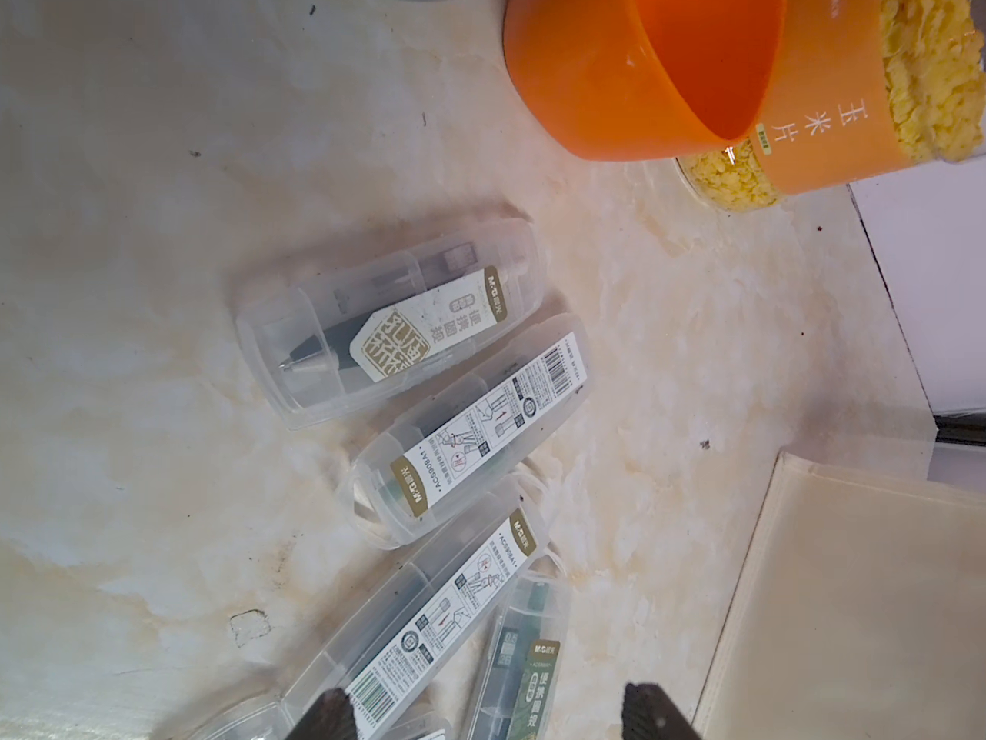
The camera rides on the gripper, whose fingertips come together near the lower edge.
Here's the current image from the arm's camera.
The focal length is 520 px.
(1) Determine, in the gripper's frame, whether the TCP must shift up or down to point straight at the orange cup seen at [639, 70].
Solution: up
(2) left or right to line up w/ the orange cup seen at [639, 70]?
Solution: right
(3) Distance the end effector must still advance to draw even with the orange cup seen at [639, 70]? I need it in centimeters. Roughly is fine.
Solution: about 16 centimeters
